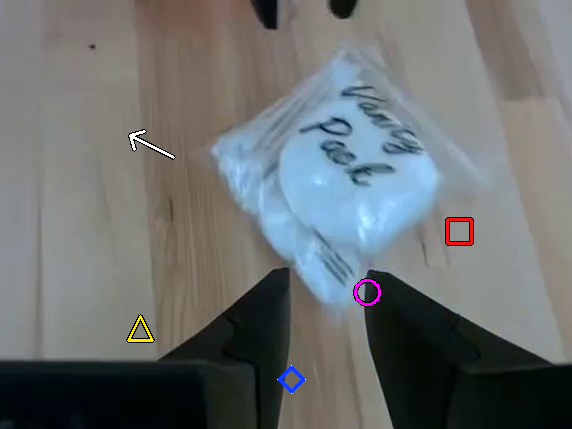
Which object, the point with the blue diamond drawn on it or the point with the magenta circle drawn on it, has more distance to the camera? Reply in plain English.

The point with the blue diamond drawn on it is the farther one.

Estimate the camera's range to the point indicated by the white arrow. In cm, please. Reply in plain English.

The point indicated by the white arrow sits about 17.6 cm away.

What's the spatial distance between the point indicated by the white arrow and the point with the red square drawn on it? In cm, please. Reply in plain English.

Looks like 15.8 cm.

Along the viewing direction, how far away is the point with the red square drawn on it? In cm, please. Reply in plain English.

The point with the red square drawn on it sits about 17.9 cm away.

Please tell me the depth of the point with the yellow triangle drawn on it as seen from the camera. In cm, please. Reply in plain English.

The camera is 15.8 cm from the point with the yellow triangle drawn on it.

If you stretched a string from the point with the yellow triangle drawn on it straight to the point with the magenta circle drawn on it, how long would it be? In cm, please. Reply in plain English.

Close to 10.3 cm.

